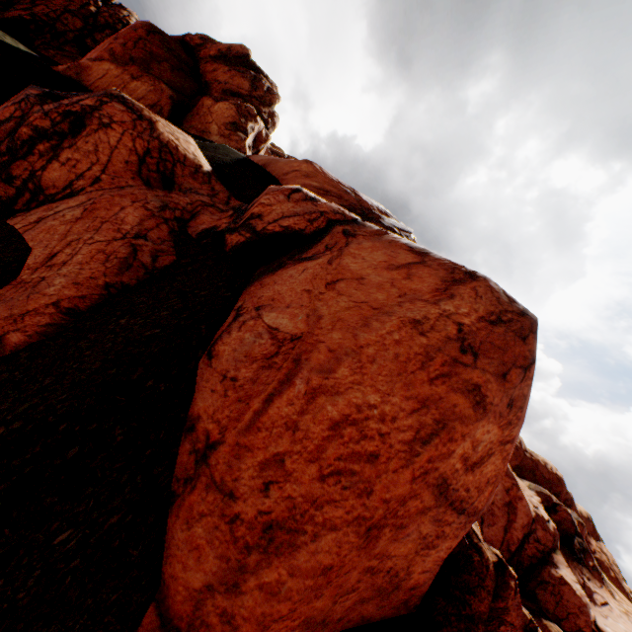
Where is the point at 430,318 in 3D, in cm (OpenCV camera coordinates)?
(123, 3, 340)

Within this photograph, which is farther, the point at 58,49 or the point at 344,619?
the point at 58,49

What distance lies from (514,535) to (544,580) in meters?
3.99

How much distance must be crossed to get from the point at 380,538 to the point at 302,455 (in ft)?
3.58

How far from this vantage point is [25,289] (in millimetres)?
4395

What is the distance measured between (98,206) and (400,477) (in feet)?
21.1

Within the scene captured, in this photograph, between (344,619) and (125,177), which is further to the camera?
(125,177)

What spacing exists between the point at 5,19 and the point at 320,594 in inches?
1735

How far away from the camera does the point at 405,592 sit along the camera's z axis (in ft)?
11.6

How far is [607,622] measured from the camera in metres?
30.1

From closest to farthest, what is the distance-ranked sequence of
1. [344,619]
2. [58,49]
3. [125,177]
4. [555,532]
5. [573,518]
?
1. [344,619]
2. [125,177]
3. [58,49]
4. [555,532]
5. [573,518]

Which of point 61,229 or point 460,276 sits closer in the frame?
point 460,276

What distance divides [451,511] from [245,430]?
2442 millimetres

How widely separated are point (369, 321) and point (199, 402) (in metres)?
2.24

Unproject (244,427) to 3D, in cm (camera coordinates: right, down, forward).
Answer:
(-73, 113, 322)

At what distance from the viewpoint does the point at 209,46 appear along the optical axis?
64.8 ft

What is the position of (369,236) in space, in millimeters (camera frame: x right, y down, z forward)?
(850, -1256, 4992)

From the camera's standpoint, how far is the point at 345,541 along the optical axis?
9.20 feet

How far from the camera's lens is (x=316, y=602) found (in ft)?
9.32

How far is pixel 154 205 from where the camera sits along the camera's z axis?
5879 millimetres

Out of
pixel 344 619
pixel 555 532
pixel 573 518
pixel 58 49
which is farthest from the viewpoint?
pixel 573 518

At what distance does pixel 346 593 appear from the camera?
9.98 feet

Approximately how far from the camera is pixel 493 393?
327 cm
